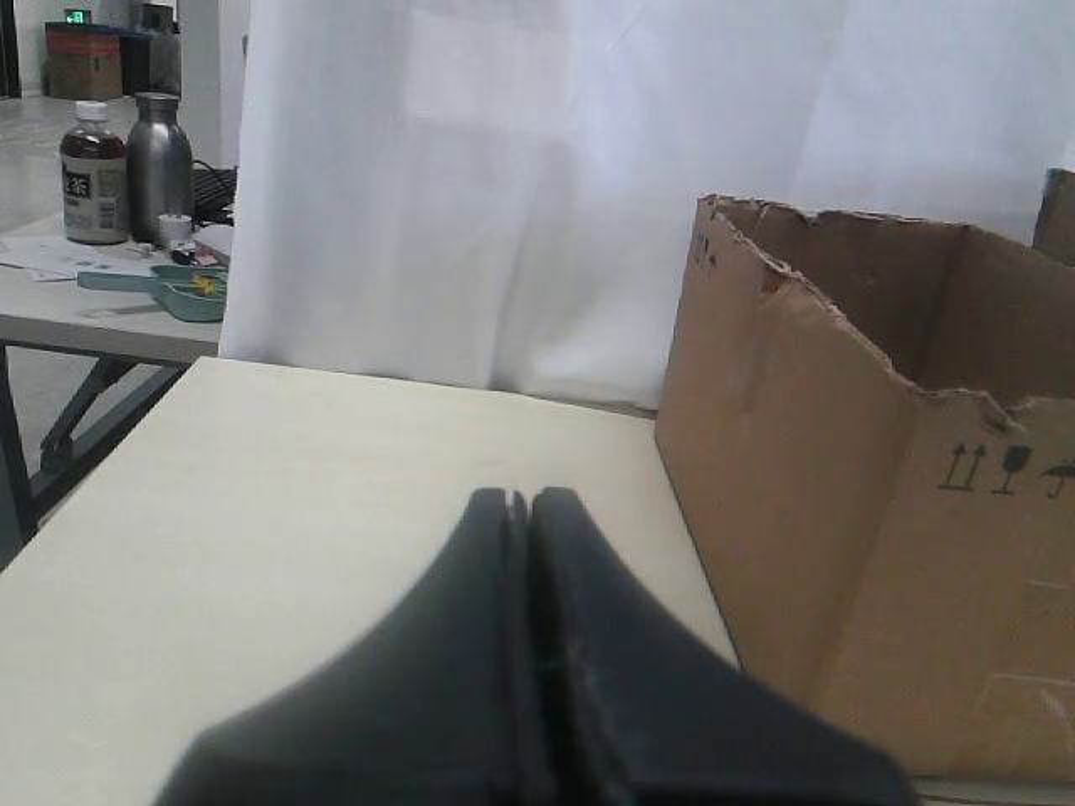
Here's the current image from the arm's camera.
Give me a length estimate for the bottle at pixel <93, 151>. approx. 17.2 centimetres
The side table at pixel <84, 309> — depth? approx. 85.0 centimetres
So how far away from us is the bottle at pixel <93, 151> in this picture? approx. 101.0 centimetres
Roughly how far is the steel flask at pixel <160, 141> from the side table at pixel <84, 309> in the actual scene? approx. 36.7 centimetres
